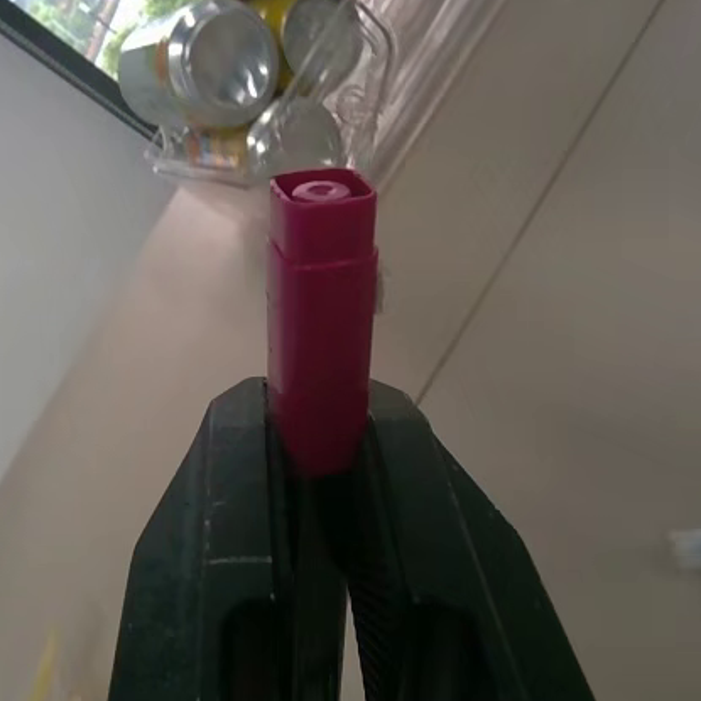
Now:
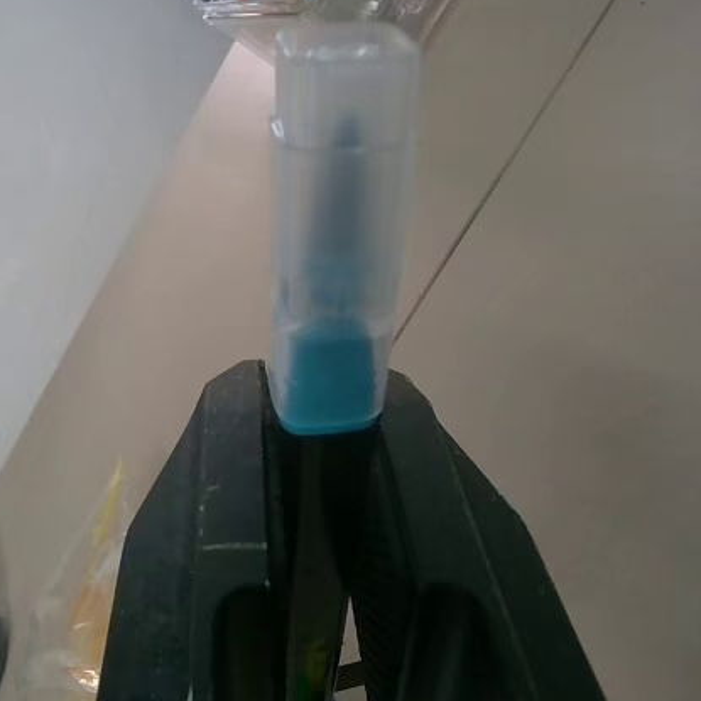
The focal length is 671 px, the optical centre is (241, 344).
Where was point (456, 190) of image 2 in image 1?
[408, 367]
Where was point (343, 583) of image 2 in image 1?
on the gripper
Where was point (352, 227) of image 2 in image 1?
moved
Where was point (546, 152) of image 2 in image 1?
[495, 340]
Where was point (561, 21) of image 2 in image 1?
[500, 208]
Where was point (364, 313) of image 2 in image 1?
moved
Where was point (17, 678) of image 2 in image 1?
out of view
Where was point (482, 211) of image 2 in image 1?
[435, 394]
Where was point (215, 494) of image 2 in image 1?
on the gripper
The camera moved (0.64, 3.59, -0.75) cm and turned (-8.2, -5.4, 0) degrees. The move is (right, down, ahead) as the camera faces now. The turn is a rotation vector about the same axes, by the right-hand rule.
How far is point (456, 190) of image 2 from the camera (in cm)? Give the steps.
Same point in image 1: (408, 367)
Lens distortion: small
Without the rotation = (408, 367) rotated by (8.2, 5.4, 0) degrees = (478, 270)
Parallax in y = 270 − 190 = 80 px
Pixels from centre = 270 − 344 = -74 px
Depth = (focal length × move down − pixels from centre × move ahead) / parallax = (671 × 3.59 − (-74) × (-0.75)) / 80 = (2408.89 − 55.5) / 80 = 2353.39 / 80 = 29.4 cm
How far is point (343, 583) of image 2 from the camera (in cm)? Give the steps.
Same point in image 1: it moves with the camera, so can't triangulate
Estimated depth ≈ 7.6 cm
